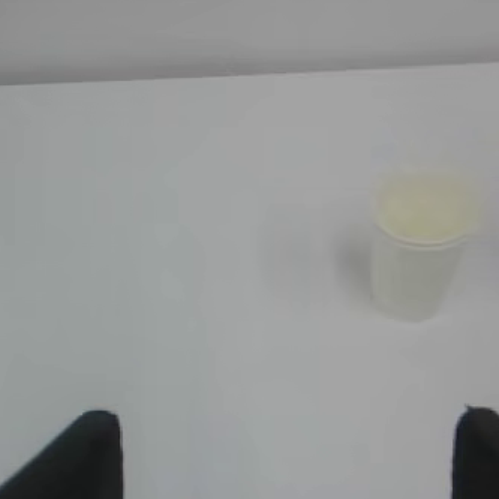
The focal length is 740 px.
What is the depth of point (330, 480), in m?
0.425
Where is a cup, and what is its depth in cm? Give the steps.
Pixel: (429, 212)
Opposite edges: (418, 319), (430, 174)
Size in pixels = sqrt((430 - 418)^2 + (319 - 174)^2) = 145 px
True size: about 9.8 cm
Distance from the camera = focal length * true size / size in pixels = 740 * 9.8 / 145 = 50.0 cm
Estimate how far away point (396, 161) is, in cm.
62.6
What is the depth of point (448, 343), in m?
0.498
